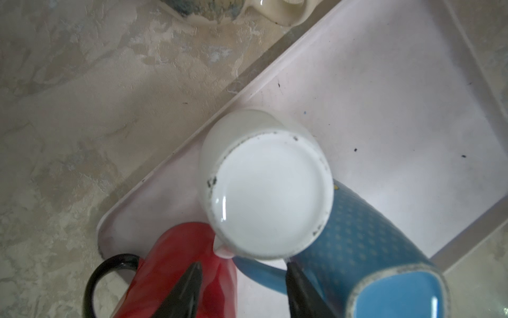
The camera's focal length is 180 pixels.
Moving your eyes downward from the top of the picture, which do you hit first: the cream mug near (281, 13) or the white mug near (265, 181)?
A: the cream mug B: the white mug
A
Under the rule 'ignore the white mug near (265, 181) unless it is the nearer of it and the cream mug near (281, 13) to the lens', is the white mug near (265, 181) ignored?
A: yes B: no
B
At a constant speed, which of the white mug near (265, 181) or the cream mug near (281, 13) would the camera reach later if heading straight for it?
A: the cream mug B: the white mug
A
